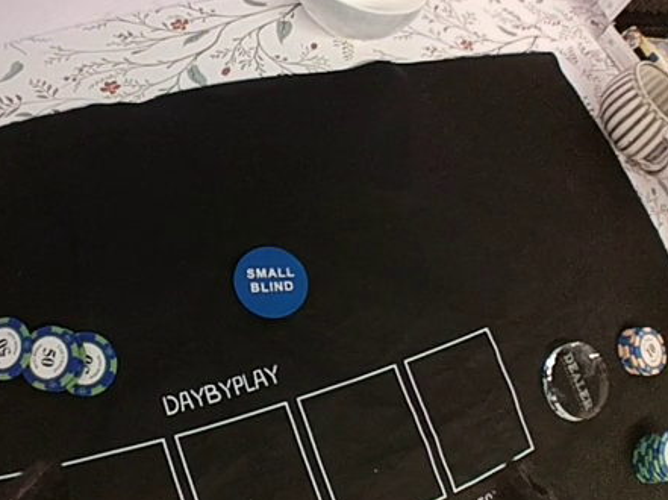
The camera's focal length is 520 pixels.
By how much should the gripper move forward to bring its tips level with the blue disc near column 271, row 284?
22.5 cm

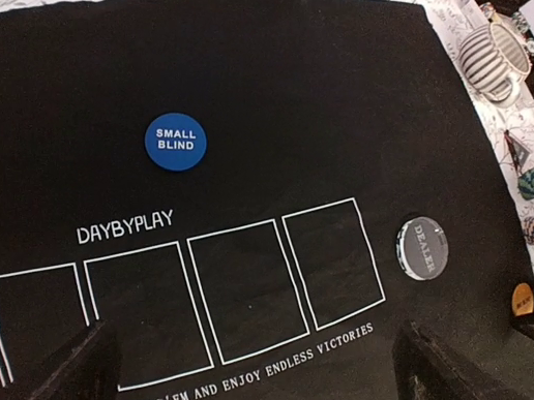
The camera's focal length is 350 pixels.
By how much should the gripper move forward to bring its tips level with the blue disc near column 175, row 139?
19.0 cm

